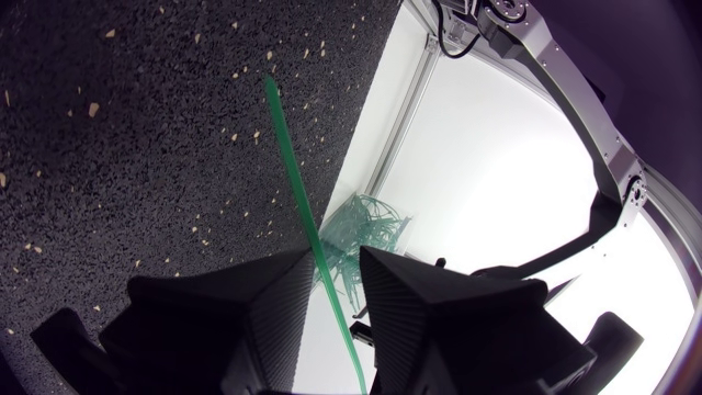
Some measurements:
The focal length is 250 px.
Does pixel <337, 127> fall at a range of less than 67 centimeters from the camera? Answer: Yes
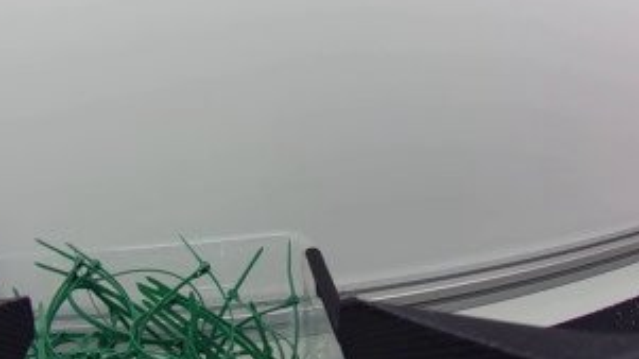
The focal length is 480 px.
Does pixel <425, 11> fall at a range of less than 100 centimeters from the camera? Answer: Yes
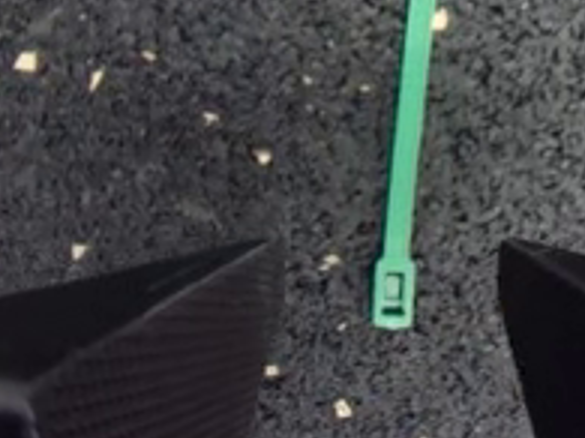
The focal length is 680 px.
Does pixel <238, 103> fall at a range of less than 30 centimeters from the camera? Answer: Yes
